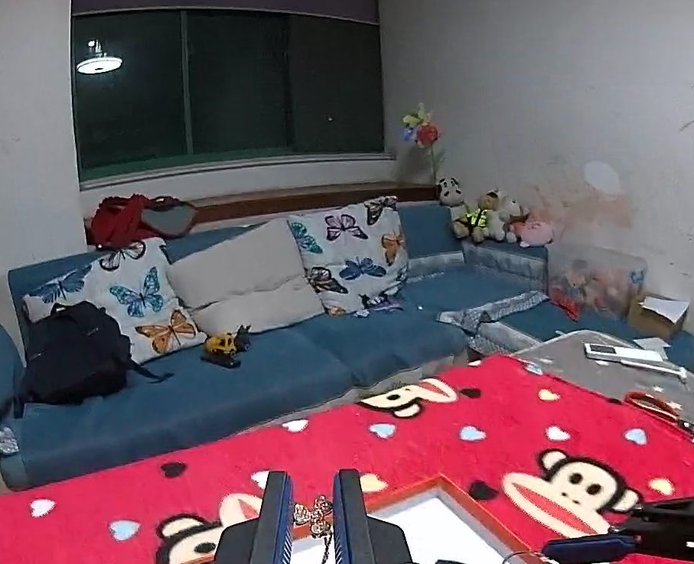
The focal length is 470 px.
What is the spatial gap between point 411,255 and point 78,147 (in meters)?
1.907

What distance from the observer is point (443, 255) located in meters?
2.531

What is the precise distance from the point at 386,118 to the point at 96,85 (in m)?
1.937

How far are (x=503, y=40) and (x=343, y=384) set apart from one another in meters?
2.111

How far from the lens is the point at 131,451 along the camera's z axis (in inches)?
43.19

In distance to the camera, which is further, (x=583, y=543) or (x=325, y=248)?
(x=325, y=248)

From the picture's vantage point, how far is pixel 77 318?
137.9cm

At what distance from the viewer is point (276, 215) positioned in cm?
237.4

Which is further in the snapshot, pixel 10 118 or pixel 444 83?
pixel 444 83

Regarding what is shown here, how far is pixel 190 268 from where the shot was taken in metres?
1.784

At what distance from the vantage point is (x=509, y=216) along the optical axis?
2.401m

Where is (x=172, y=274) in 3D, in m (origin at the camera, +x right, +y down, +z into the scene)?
(-0.677, -0.044, 1.752)

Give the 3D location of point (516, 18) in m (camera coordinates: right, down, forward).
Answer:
(0.946, -1.499, 2.207)

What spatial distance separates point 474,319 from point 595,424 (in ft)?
4.159

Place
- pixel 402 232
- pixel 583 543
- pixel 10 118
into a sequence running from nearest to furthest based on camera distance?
1. pixel 583 543
2. pixel 10 118
3. pixel 402 232

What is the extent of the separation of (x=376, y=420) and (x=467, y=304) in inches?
58.68

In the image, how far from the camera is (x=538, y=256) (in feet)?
7.085

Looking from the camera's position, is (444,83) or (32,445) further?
(444,83)

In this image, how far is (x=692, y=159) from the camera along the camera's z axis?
160.5cm

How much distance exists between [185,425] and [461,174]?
2.184m

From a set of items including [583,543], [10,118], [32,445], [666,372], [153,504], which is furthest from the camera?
[10,118]

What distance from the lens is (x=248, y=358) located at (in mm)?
1558

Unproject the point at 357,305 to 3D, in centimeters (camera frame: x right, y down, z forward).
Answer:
(4.7, 10.3, 204.2)
